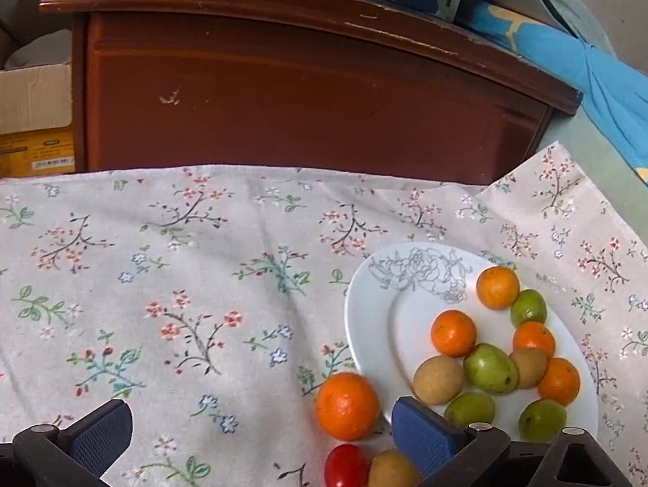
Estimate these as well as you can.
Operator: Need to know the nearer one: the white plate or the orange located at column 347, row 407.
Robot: orange
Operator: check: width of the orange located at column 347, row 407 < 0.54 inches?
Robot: No.
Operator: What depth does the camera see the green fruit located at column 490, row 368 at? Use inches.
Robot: 8.9
